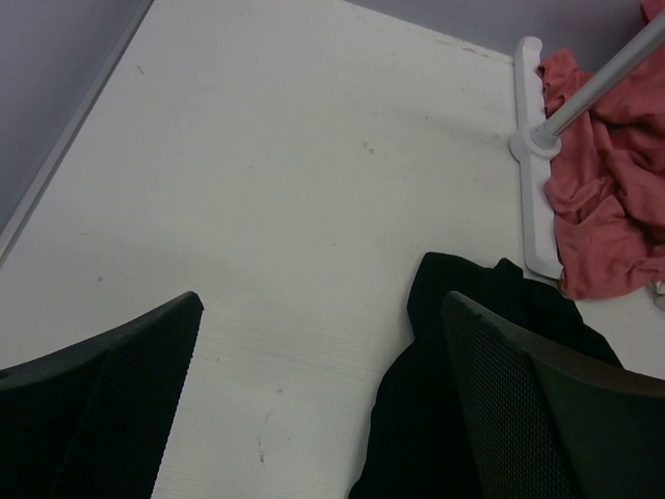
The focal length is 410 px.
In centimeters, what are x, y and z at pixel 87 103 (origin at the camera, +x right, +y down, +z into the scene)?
(-27.2, -16.1, 43.3)

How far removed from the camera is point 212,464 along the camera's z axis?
0.33m

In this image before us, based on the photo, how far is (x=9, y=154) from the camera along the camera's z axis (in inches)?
15.04

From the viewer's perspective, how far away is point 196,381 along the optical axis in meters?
0.35

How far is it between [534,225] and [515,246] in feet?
0.11

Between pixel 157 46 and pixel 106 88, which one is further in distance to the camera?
pixel 157 46

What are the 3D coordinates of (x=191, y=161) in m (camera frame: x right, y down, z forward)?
(-0.156, -0.097, 0.428)

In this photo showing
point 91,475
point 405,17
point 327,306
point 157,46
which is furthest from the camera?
point 405,17

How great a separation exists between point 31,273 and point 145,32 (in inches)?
12.25

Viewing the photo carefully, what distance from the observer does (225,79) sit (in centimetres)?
47.8

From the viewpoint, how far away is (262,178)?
0.44 metres

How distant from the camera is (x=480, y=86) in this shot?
1.845ft

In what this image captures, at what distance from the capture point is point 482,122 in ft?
1.76

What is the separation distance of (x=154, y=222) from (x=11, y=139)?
6.03 inches

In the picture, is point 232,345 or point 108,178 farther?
point 108,178

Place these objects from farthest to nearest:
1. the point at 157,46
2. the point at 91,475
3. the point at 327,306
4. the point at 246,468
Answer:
1. the point at 157,46
2. the point at 327,306
3. the point at 246,468
4. the point at 91,475

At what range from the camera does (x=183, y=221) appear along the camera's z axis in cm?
40.2

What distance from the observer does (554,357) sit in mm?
88

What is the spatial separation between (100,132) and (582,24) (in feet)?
2.13

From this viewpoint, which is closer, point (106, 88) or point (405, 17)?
point (106, 88)

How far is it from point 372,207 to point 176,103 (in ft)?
0.82

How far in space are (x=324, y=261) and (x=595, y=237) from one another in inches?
12.91

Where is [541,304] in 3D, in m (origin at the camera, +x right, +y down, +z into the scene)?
(0.198, 0.050, 0.394)
